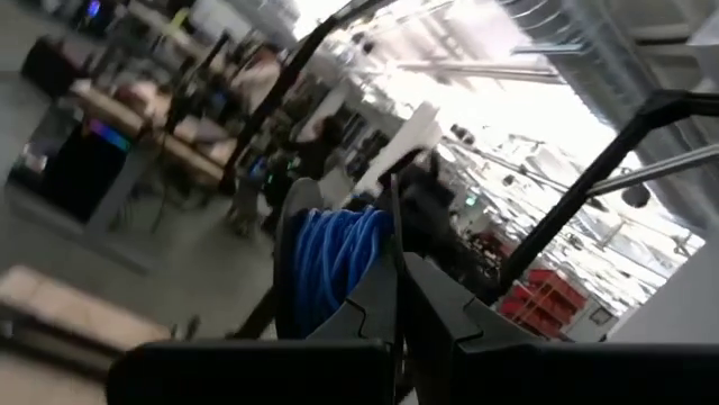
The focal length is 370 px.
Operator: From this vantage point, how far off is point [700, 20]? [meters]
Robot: 1.966
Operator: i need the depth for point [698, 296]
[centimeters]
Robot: 281.2
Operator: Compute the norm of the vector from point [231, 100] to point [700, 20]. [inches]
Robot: 127.4
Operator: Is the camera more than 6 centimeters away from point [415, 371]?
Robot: Yes
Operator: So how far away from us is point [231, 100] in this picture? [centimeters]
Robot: 320.3
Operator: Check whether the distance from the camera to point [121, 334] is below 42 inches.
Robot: Yes
